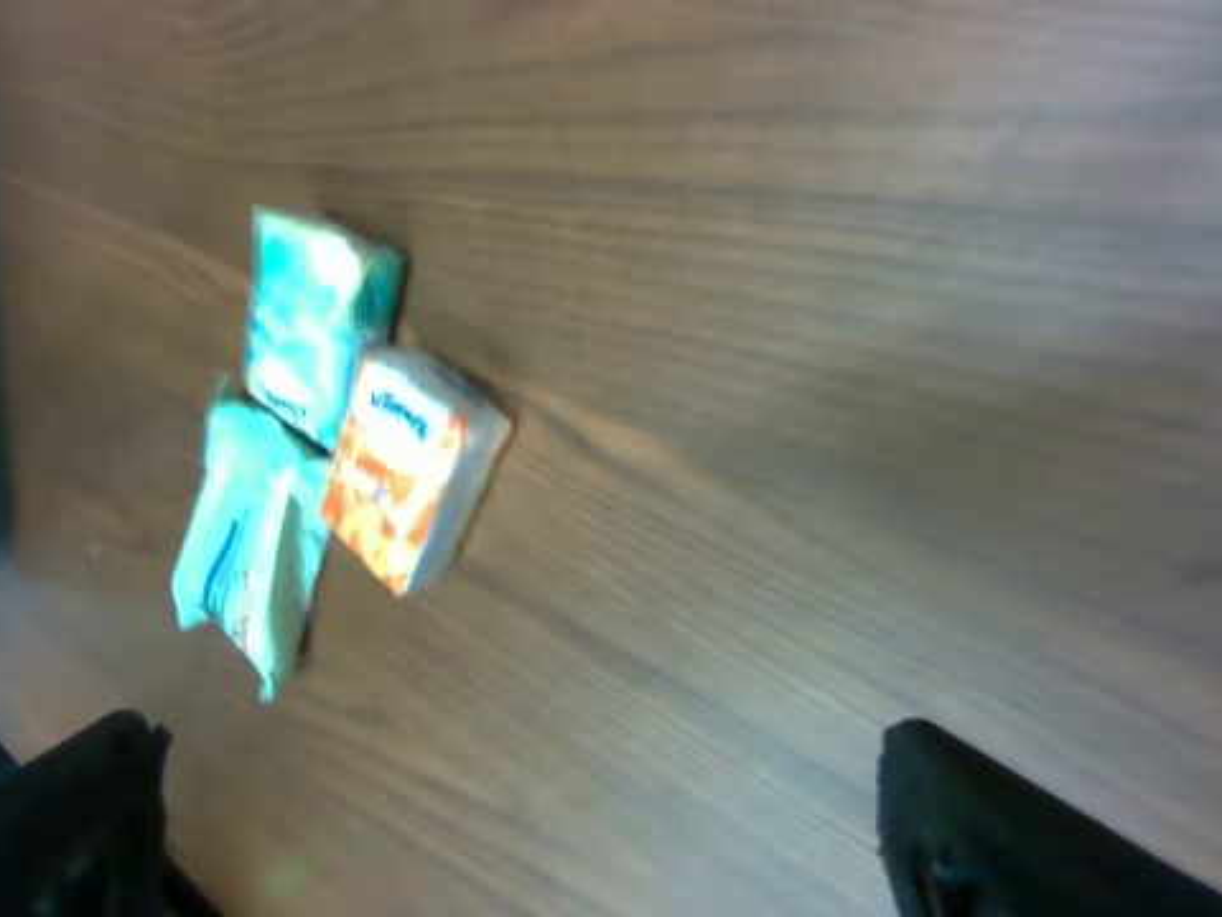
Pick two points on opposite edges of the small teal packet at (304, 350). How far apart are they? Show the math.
Actual size ~ 7.4 cm
Edges: (288, 422), (333, 228)
Size in the image = sqrt((333 - 288)**2 + (422 - 228)**2) = 199 px
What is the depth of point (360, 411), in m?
0.28
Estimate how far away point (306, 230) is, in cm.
28.0
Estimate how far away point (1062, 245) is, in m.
0.18
